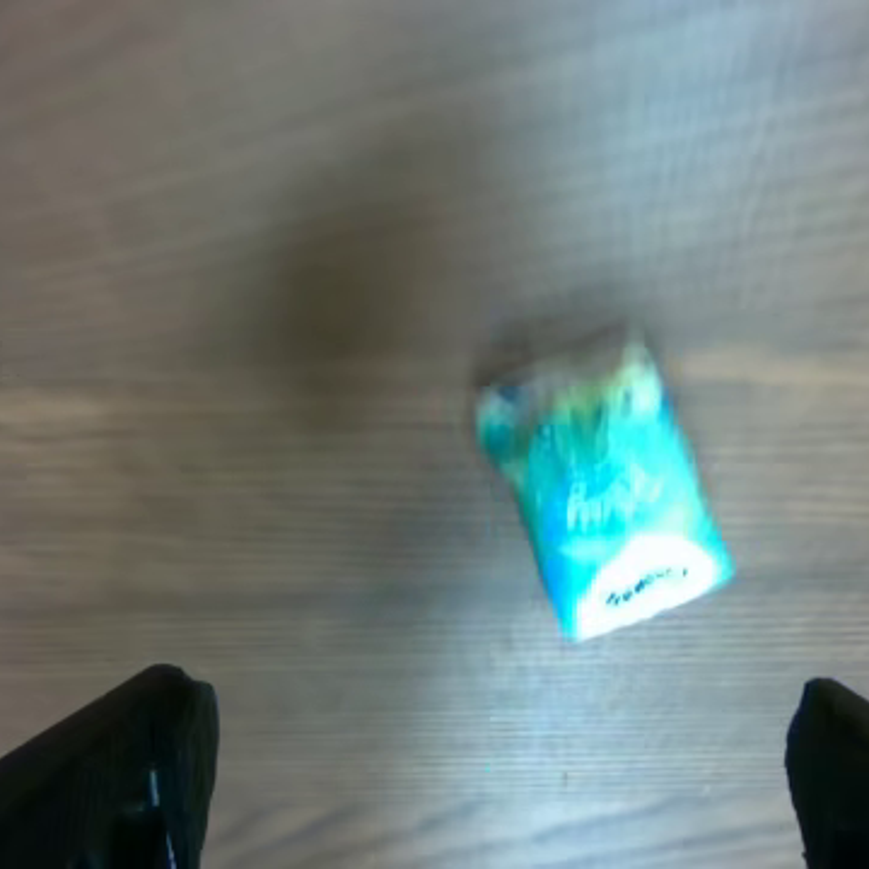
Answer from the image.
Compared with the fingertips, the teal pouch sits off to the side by 0.024 m right.
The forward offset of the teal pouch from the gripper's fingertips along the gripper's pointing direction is 0.113 m.
